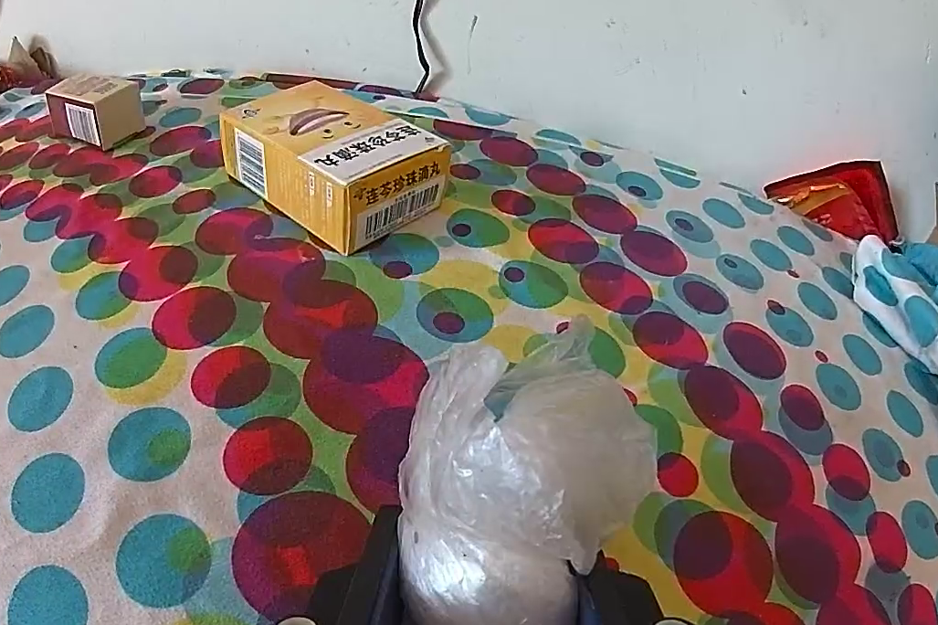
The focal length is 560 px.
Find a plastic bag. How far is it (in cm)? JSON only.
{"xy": [511, 542], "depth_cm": 9.6}
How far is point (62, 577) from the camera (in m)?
0.103
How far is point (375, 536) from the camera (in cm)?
10.1
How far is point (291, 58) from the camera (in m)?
0.275
